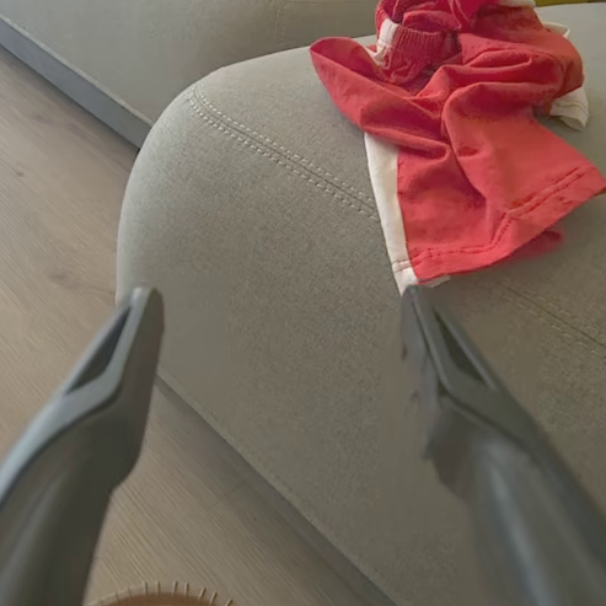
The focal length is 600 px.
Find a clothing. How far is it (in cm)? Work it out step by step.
Position in the image: (468, 69)
Opposite edges: (365, 138), (579, 57)
Span in pixels = √((579 - 365)² + (138 - 57)²) = 229 px
True span ≈ 14.7 cm
Distance from the camera = focal length · true span / span in pixels = 600 · 14.7 / 229 = 38.5 cm
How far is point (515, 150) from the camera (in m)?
0.345
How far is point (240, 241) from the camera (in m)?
0.400
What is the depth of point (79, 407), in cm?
8.5
